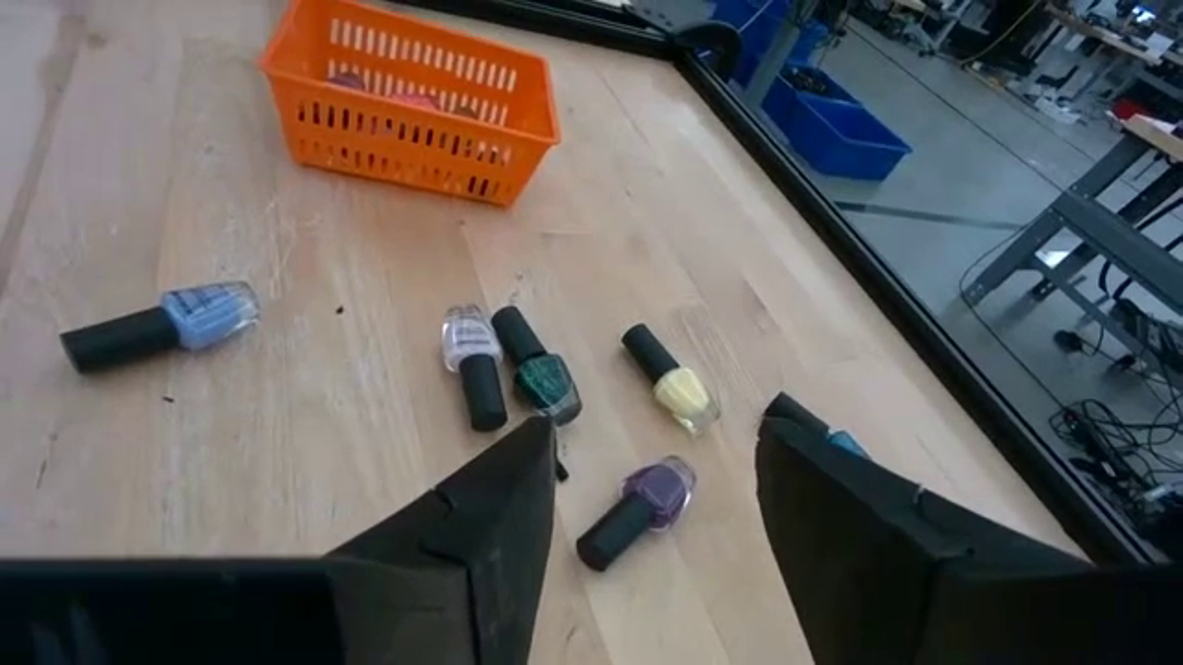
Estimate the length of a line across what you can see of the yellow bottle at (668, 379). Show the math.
Real size ≈ 6.2 cm
Edges: (623, 335), (711, 422)
Size in the image = √((711 − 623)² + (422 − 335)²) = 124 px
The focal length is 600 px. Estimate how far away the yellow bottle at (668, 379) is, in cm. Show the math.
Distance = focal length × real size ÷ size in the image = 600 × 6.2 ÷ 124 = 30.0 cm
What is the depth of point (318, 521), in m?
0.204
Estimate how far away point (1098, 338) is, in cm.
265.2
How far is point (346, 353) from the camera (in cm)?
25.5
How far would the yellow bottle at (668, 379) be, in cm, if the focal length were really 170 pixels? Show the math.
Distance = focal length × real size ÷ size in the image = 170 × 6.2 ÷ 124 = 8.5 cm
